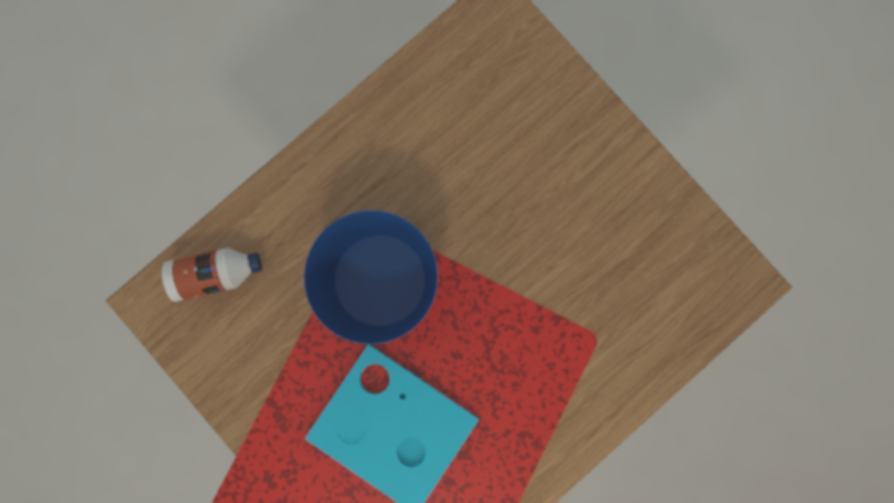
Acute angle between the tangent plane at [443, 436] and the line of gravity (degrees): 90
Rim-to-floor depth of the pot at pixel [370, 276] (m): 0.133
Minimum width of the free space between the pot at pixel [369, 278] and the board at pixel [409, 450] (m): 0.024
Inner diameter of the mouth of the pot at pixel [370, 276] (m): 0.182
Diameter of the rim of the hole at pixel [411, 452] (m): 0.044
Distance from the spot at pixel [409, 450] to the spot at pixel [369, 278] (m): 0.271
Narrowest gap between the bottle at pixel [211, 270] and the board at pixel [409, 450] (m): 0.197
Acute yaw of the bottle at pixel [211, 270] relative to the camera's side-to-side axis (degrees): 13
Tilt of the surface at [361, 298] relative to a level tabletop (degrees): 0
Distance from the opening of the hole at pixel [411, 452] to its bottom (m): 0.012
